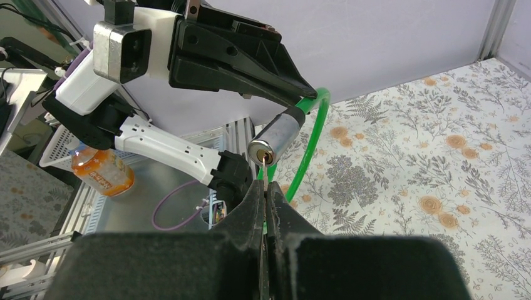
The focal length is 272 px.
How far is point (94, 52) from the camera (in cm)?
20.3
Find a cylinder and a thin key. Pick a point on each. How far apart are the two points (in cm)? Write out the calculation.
Cylinder: pixel (278, 136), depth ≈ 17.9 cm
Thin key: pixel (265, 168), depth ≈ 16.6 cm
Difference in the image plane ≈ 2.2 cm
Depth difference = 17.9 − 16.6 = 1.3 cm
Total distance = √(difference in the image plane² + depth difference²) = √(2.2² + 1.3²) = 2.6 cm
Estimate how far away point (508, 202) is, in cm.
49.8
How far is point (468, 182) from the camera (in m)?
0.541
